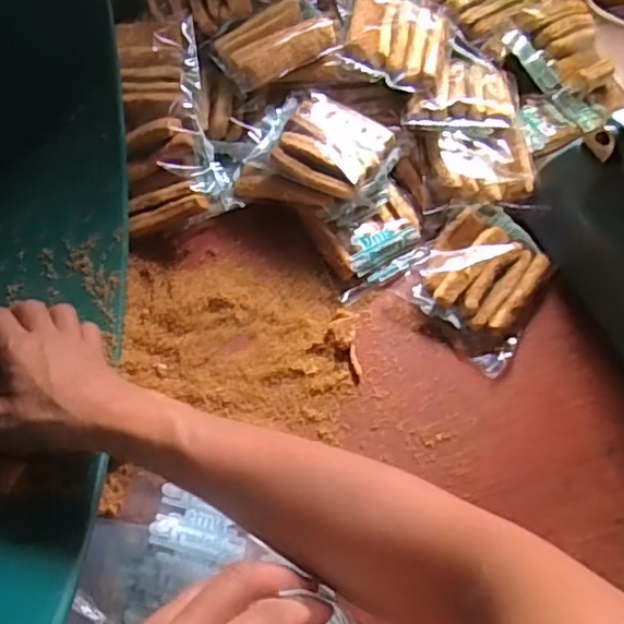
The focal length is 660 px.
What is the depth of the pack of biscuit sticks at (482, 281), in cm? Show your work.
Edge pixels: (412, 262), (513, 355)
Physical size ≈ 10.3 cm
Size in pixels = √((513 - 412)² + (355 - 262)²) = 137 px
Depth = focal length · physical size / size in pixels = 660 · 10.3 / 137 = 49.6 cm
